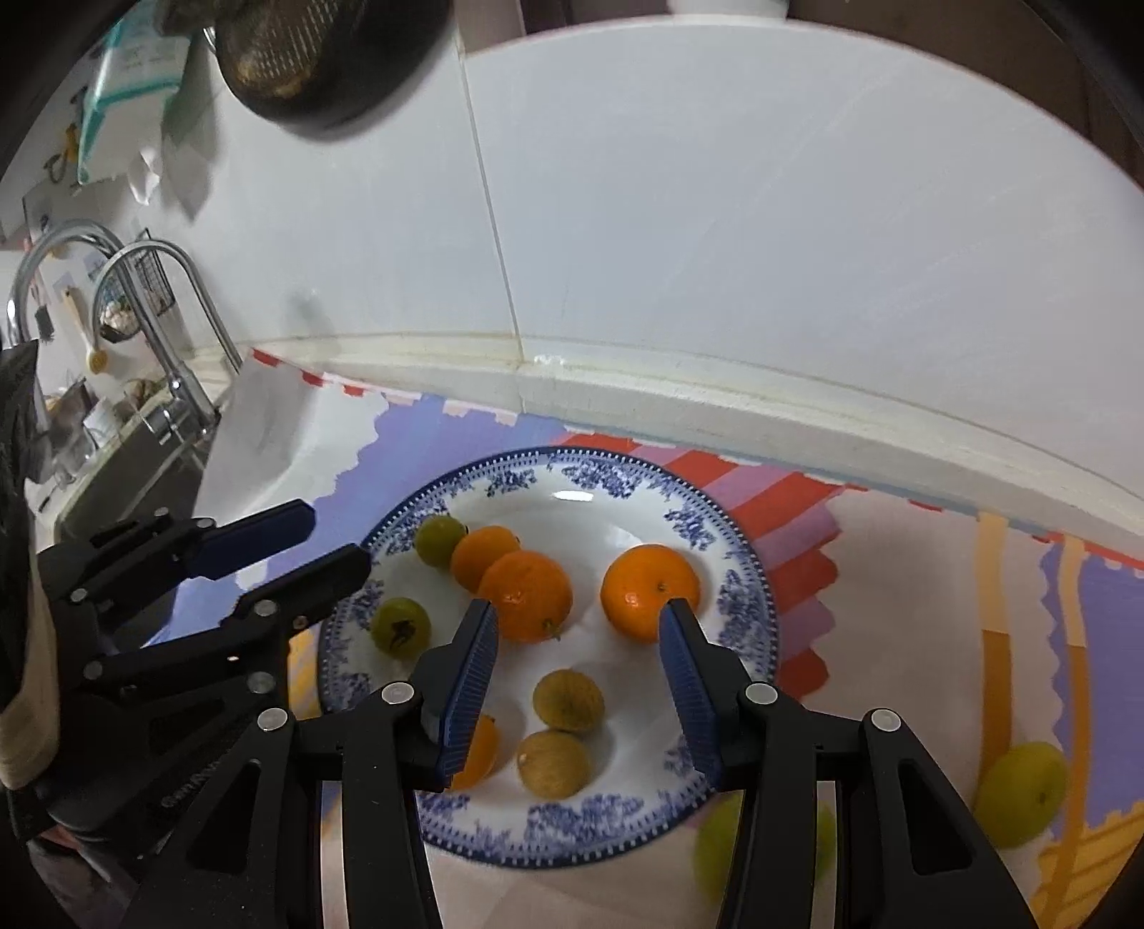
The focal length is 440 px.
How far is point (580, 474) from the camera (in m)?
0.250
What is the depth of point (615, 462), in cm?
25.0
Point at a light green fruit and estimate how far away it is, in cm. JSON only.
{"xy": [435, 540], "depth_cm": 21.6}
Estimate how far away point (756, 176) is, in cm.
14.6
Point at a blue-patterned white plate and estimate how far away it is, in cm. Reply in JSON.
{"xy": [581, 507], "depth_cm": 23.9}
